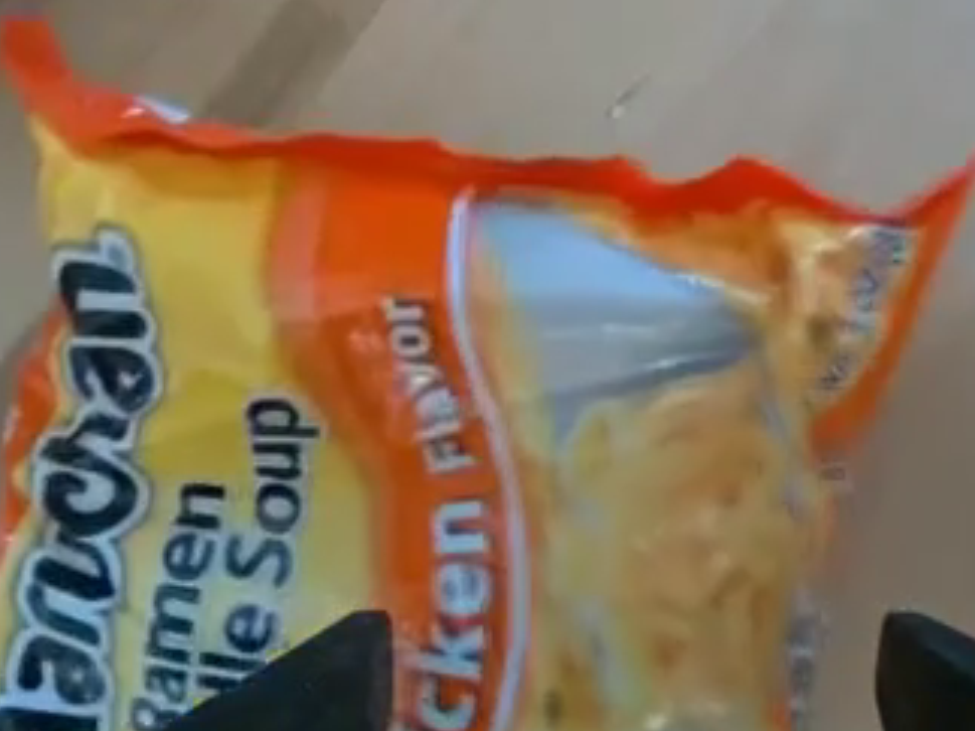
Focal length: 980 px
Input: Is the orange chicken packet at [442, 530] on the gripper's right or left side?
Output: left
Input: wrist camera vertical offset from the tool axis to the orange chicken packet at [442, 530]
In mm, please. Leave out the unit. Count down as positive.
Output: -12
